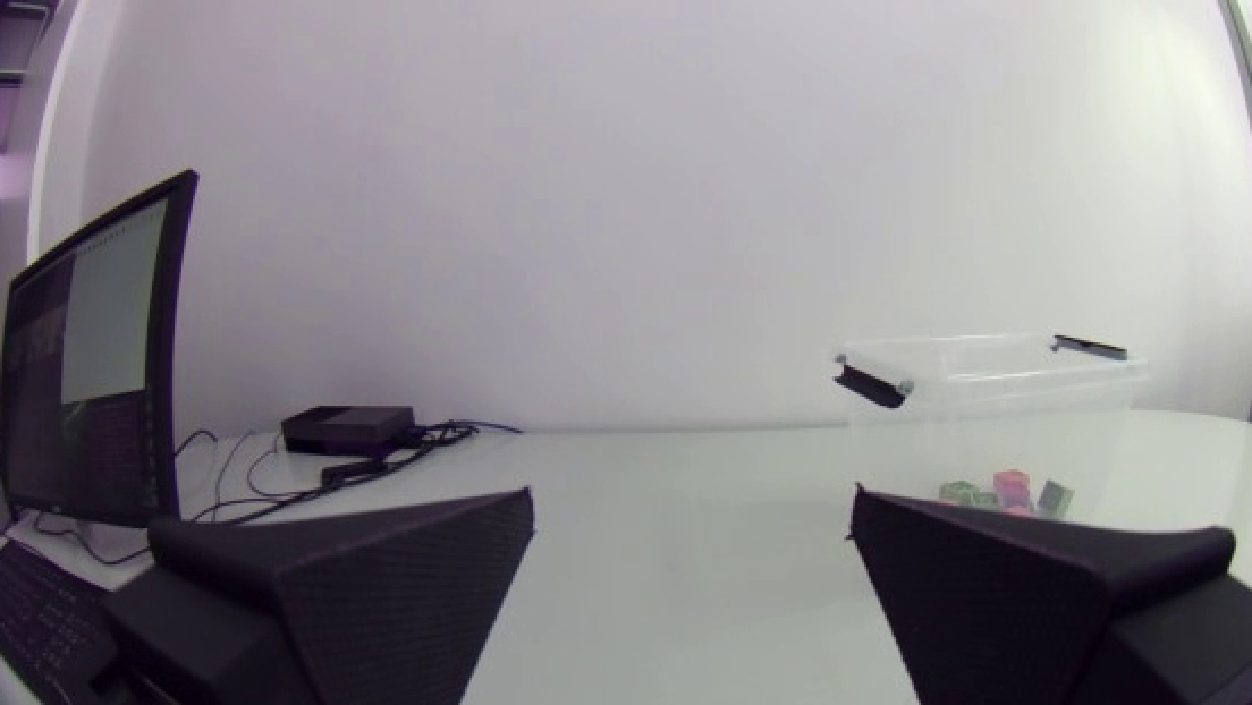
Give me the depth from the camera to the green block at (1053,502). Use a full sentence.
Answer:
In this image, the depth of the green block at (1053,502) is roughly 14.3 in.
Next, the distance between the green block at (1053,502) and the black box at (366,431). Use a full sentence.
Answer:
A string stretched from the green block at (1053,502) to the black box at (366,431) would measure 35.5 in.
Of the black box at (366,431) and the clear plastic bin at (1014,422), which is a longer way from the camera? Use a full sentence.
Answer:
Seen from the camera, of the black box at (366,431) and the clear plastic bin at (1014,422) the further one is the black box.
